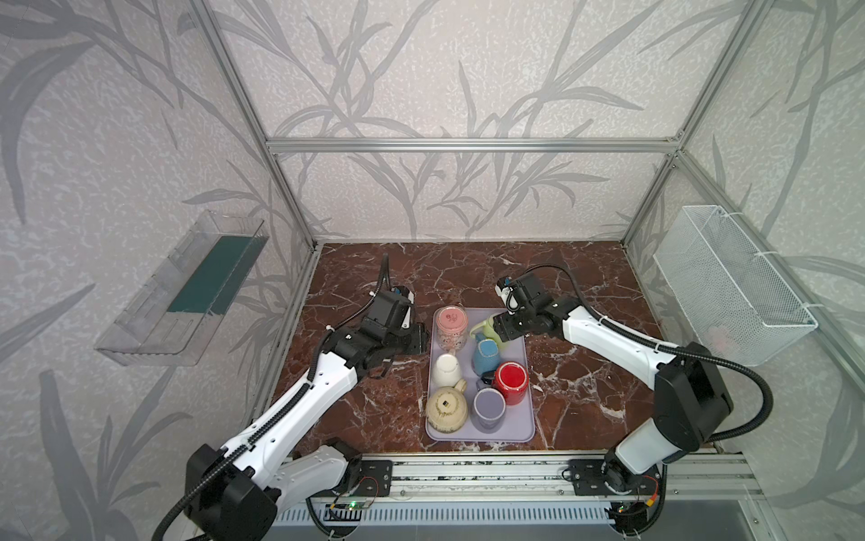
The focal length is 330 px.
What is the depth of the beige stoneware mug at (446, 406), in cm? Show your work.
Real span ≈ 10.0 cm
Opposite edges: (425, 406), (468, 406)
Span in the image = 468 − 425 = 43 px
Depth = focal length × real span / span in the image = 330 × 10.0 / 43 = 76.7 cm
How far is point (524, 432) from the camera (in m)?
0.817
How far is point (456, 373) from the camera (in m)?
0.824
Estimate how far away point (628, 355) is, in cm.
51.0
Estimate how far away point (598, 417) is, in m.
0.846
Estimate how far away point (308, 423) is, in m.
0.466
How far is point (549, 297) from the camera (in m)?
0.699
